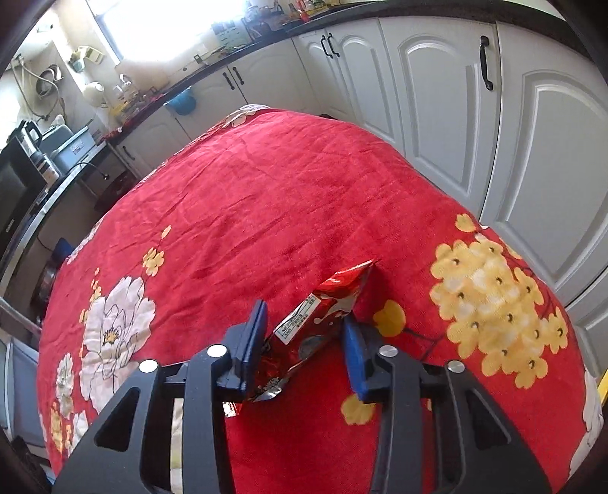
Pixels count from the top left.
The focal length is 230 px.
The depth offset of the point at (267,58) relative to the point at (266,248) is 84.8 cm.
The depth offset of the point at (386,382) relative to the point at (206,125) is -110.0 cm.
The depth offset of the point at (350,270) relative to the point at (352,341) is 2.3 cm.
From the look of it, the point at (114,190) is 100.1 cm from the camera.
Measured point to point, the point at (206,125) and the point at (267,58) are 55.0 cm apart.
